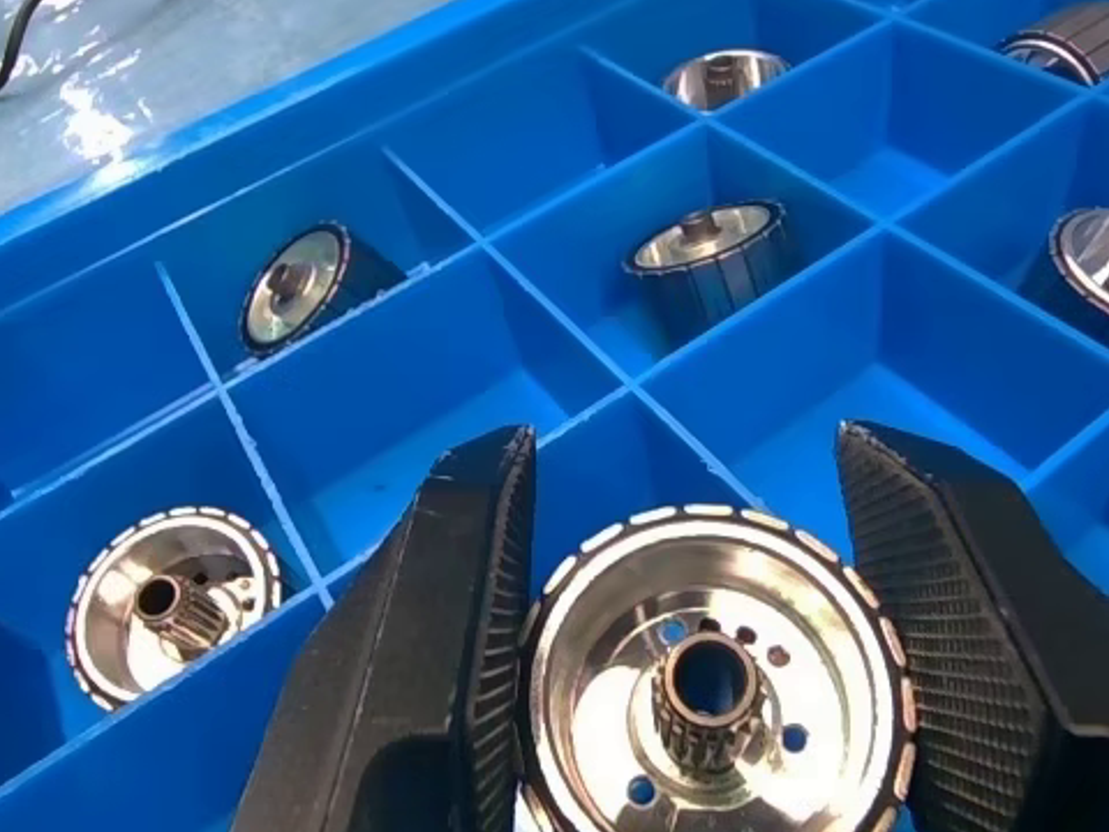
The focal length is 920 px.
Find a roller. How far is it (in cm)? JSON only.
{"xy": [719, 611], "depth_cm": 9.1}
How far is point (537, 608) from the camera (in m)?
0.090
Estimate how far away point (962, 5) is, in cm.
21.0
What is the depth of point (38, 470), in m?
0.196
